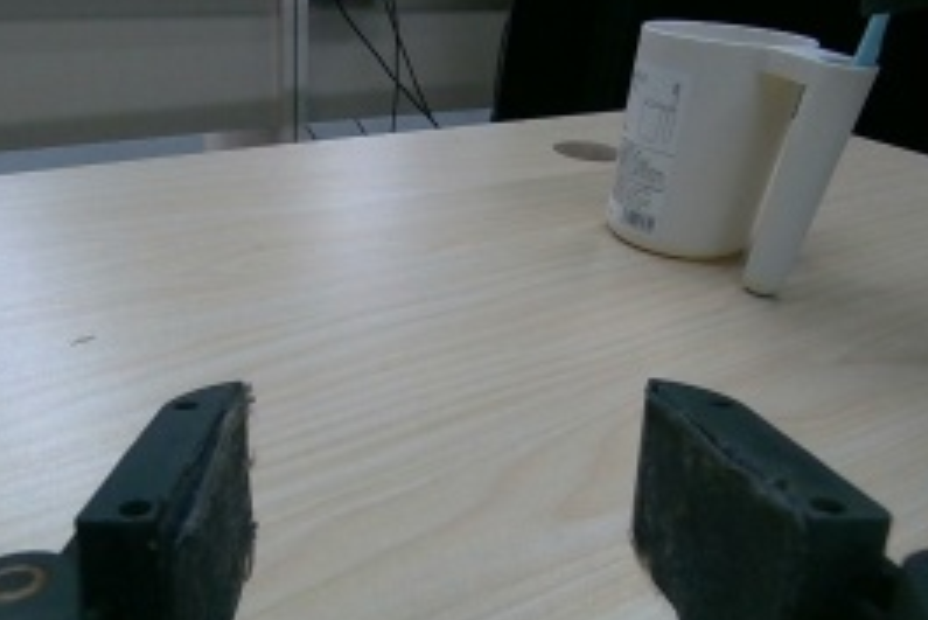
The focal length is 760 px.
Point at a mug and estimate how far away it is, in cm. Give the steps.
Position in the image: (744, 96)
Edges: (628, 104), (823, 181)
Apparent size = sqrt((823 - 628)^2 + (181 - 104)^2) = 210 px
Actual size: about 9.1 cm
Distance = focal length * actual size / apparent size = 760 * 9.1 / 210 = 32.9 cm
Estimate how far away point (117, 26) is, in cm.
134.5
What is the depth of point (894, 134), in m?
1.059
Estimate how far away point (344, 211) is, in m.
0.393
